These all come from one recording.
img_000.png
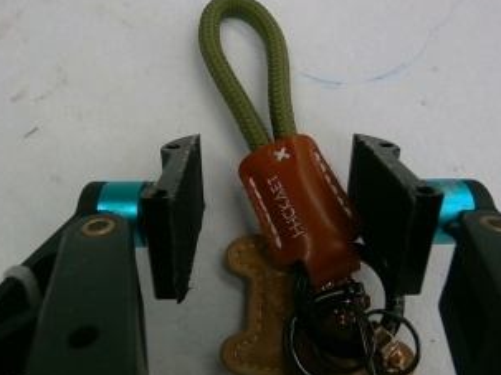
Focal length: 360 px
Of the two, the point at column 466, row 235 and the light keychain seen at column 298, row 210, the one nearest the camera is the point at column 466, row 235.
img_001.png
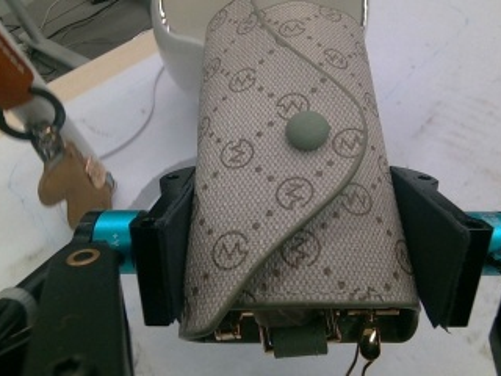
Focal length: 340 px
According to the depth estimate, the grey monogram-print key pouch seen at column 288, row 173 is 7.7 cm from the camera.
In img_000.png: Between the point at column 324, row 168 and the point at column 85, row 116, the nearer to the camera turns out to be the point at column 324, row 168.
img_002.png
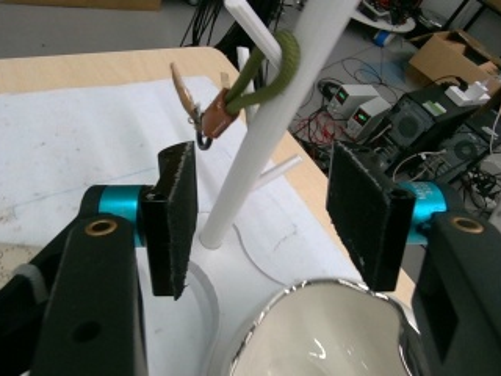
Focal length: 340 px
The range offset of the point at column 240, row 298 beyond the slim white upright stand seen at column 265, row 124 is 8.3 cm.
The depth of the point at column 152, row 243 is 8.1 cm.
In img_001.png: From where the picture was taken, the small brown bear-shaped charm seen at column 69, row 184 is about 17.8 cm away.
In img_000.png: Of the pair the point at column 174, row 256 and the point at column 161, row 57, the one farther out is the point at column 161, row 57.
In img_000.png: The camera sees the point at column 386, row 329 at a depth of 8.8 cm.
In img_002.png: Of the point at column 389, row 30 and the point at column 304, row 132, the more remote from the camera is the point at column 389, row 30.
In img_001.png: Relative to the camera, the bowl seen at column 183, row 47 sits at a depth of 18.5 cm.
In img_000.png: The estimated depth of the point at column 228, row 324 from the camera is 9.3 cm.
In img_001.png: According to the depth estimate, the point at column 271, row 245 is 7.1 cm from the camera.
